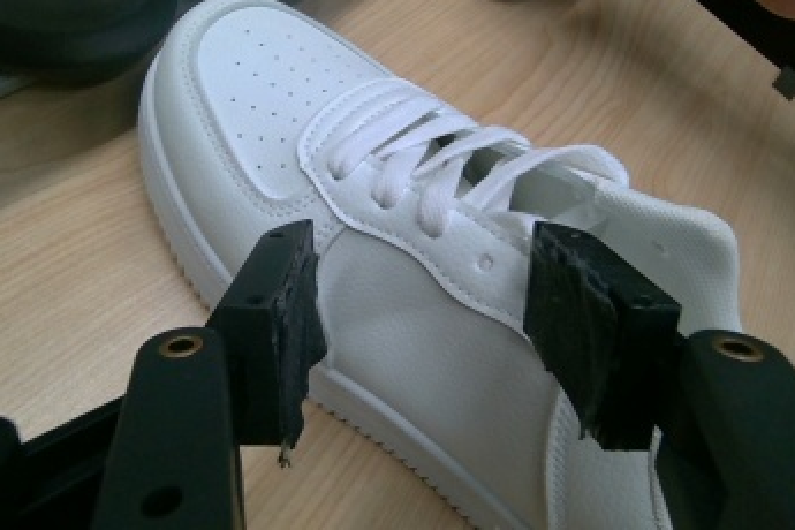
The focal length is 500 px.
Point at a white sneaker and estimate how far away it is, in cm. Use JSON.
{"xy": [289, 134], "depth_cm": 15.6}
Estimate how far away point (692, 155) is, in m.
0.33
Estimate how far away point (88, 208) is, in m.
0.18
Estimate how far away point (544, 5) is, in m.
0.35
